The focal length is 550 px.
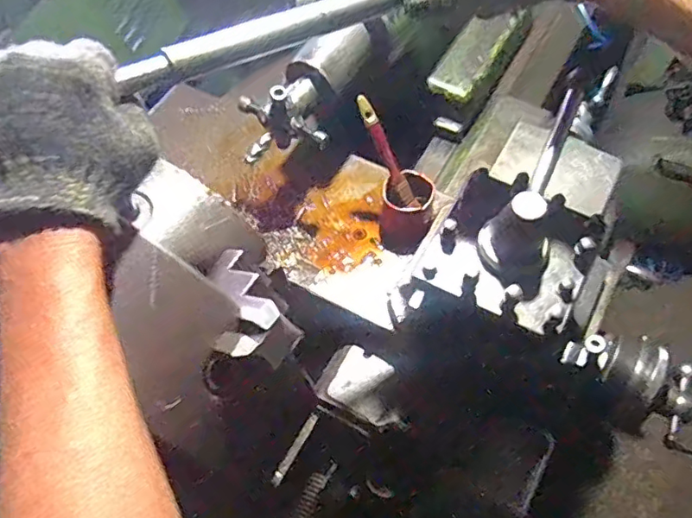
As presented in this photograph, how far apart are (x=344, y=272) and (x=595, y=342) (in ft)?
1.064

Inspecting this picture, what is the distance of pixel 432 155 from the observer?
0.908m

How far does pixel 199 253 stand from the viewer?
1.457 ft

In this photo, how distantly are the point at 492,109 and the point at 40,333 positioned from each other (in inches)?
30.26

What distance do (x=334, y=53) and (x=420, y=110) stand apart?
0.276m

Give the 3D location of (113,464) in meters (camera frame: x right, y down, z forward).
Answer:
(-0.102, 0.091, 0.239)

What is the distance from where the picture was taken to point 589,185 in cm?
66.5

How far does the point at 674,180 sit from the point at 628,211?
0.675ft

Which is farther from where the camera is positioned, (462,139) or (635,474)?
(635,474)

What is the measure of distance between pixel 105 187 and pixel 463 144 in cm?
65.7

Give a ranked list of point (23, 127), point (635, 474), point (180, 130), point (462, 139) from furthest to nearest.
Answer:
point (635, 474)
point (462, 139)
point (180, 130)
point (23, 127)

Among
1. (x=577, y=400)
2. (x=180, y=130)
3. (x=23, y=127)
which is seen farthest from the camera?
(x=180, y=130)

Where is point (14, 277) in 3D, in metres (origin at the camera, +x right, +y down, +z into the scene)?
(-0.167, 0.010, 0.283)

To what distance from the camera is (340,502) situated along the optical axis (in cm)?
69.9

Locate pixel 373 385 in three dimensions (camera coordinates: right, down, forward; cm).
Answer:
(3.4, 15.4, 65.2)

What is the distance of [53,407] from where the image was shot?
246 mm

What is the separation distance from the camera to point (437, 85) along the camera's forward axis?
34.07 inches

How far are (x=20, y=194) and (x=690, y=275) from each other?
1704 millimetres

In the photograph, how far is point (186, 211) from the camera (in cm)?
45.0

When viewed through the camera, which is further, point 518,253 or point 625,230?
point 625,230

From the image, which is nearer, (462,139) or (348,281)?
(348,281)

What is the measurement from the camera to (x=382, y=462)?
696mm

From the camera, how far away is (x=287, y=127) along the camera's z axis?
2.080 feet
